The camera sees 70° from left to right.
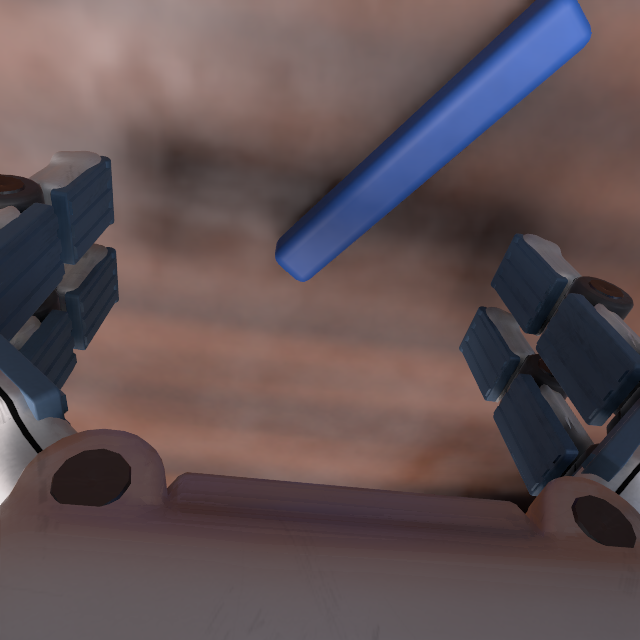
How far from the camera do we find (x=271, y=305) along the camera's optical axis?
0.605 feet

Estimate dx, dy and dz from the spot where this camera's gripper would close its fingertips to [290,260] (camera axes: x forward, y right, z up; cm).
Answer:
(0.7, -0.7, 0.3)

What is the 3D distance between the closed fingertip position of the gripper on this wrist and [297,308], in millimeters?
40

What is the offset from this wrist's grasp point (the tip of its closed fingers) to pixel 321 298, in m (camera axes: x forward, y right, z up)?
(0.035, 0.003, -0.009)

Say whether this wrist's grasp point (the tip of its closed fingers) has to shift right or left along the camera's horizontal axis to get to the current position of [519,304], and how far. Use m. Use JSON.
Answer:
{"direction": "right", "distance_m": 0.062}

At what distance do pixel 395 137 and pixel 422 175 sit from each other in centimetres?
1.4

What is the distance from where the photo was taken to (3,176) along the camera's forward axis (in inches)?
3.94

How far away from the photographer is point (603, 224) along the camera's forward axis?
165mm

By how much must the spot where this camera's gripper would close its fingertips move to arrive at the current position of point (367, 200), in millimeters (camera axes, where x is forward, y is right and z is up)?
(-5, 18, 20)

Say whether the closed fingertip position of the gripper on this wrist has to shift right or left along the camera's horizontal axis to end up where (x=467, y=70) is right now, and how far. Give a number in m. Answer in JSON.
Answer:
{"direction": "right", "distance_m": 0.044}

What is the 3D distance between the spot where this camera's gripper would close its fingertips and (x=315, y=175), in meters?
0.032

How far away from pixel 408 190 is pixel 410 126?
0.018 m

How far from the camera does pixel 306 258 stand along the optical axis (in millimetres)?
155

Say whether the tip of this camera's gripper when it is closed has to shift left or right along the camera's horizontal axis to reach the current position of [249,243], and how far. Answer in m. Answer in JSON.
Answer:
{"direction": "left", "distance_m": 0.023}

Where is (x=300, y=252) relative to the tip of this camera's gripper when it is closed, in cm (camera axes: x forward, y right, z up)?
(0.6, -0.4, 0.5)

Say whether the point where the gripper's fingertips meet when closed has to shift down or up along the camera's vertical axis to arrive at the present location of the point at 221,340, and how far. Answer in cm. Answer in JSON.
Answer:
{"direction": "down", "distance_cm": 2.6}

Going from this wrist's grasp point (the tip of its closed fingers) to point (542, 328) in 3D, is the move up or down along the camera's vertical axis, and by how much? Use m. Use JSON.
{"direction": "down", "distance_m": 0.020}

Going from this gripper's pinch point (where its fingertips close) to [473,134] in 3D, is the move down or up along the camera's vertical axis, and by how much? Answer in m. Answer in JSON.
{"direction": "up", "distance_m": 0.036}

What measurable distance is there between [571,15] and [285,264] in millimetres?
103

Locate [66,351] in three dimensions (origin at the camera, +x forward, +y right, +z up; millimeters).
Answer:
(115, -64, -8)
